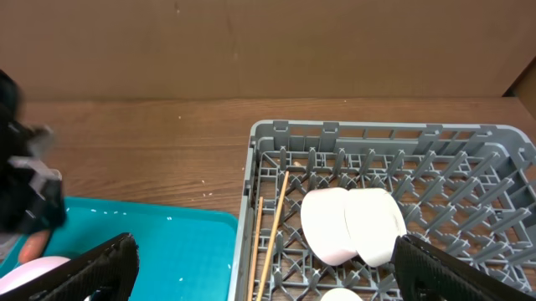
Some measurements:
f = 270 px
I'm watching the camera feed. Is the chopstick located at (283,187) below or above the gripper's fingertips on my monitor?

In the camera image, the chopstick located at (283,187) is above the gripper's fingertips.

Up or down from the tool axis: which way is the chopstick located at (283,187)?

For pointing at the chopstick located at (283,187), the required vertical shift in gripper coordinates is down.

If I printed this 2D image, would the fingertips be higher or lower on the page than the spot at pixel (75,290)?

In the 2D image, the fingertips appear higher than the spot at pixel (75,290).

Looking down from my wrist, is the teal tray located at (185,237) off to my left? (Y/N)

Y

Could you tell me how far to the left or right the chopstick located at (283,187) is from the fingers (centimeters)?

Roughly 2.7 centimeters to the right for the chopstick located at (283,187).

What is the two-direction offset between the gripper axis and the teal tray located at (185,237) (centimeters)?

The sideways and vertical offset from the gripper's axis to the teal tray located at (185,237) is 14.8 centimeters to the left and 28.0 centimeters down.

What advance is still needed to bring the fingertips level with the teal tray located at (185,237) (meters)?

Approx. 0.311 meters.

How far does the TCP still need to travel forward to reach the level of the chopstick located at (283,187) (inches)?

Estimated 11.8 inches.

